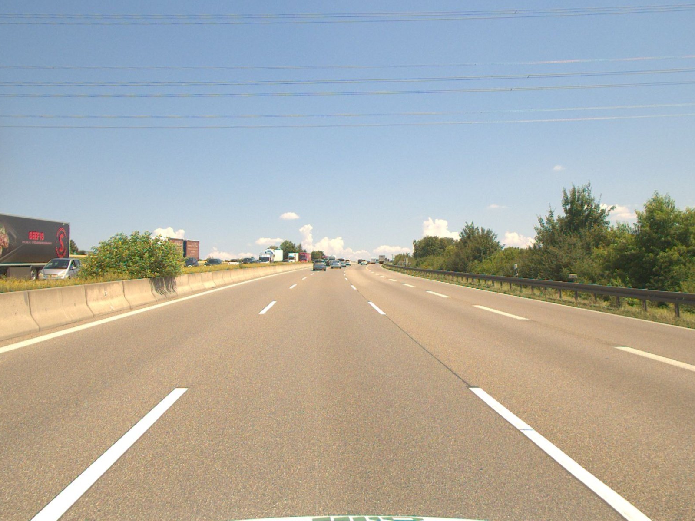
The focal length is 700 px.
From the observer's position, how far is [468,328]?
54.4ft

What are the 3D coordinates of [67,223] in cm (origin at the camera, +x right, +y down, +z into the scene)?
(-1992, -250, 4939)

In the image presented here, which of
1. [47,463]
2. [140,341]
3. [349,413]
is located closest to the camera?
[47,463]

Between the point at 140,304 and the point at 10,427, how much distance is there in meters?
16.6

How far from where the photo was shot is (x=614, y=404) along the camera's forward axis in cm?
783

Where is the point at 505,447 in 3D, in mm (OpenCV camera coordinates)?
(1323, 1497, 5920)

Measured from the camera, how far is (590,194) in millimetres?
42529

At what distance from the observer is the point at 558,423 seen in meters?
6.83

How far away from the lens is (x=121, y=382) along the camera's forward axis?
867cm

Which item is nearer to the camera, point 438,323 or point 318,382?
point 318,382

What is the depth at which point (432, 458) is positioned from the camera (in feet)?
18.0

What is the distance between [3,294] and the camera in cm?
1312

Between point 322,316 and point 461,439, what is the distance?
13302 millimetres

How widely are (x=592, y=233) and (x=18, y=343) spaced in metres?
33.1

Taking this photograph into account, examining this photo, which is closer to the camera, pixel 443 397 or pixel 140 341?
pixel 443 397

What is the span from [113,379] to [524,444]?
5.30 m

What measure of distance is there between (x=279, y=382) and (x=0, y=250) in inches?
1419

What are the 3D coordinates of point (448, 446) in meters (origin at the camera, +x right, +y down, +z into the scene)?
(0.85, 1.48, 5.89)

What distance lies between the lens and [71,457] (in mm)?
5389

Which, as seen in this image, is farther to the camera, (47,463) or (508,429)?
(508,429)

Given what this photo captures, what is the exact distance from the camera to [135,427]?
20.7 feet

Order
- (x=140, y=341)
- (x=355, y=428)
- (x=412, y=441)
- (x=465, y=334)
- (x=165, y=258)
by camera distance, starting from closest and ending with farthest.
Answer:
(x=412, y=441), (x=355, y=428), (x=140, y=341), (x=465, y=334), (x=165, y=258)

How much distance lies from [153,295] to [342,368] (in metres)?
16.2
